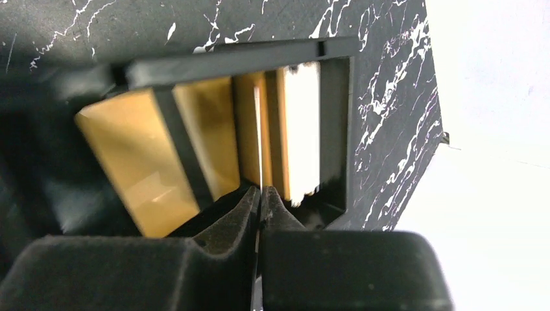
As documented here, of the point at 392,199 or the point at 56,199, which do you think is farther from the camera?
the point at 392,199

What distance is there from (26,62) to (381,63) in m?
0.310

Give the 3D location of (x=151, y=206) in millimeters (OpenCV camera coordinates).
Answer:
(-77, 30, 173)

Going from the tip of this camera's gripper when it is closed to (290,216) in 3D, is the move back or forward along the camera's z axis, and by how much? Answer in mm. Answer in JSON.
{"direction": "back", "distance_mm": 52}

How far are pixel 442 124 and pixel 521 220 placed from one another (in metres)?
0.199

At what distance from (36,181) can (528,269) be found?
1.888 feet

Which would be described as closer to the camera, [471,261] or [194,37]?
[194,37]

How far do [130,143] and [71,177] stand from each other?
3.3cm

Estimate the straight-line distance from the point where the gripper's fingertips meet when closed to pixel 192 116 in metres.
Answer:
0.071

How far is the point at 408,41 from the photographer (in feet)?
1.147

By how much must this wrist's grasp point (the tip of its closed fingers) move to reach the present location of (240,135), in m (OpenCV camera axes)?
(-0.018, -0.034, 0.059)

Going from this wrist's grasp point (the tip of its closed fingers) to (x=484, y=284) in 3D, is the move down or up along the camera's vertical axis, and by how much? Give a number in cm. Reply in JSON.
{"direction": "down", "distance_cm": 17.3}

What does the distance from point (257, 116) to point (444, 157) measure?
0.526 meters

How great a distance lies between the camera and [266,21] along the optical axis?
20.1cm

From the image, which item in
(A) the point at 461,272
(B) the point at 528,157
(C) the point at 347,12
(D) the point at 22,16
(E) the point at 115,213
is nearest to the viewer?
(D) the point at 22,16

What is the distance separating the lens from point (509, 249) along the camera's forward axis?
430mm

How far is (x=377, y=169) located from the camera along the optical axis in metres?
0.383

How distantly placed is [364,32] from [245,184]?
7.73 inches

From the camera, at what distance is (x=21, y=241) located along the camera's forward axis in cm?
13.7

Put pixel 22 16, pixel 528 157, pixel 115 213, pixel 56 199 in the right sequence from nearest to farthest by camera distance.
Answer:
pixel 22 16 < pixel 56 199 < pixel 115 213 < pixel 528 157

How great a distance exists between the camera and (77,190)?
14.8cm

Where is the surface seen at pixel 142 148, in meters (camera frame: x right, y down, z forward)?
(-0.077, -0.006, 0.161)

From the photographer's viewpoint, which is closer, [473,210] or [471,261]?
[471,261]

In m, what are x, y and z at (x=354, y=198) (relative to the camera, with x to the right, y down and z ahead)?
(0.101, 0.051, 0.360)

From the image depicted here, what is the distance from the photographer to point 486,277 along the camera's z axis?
0.422 meters

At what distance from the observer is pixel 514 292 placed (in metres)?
0.398

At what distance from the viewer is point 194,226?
7.72 inches
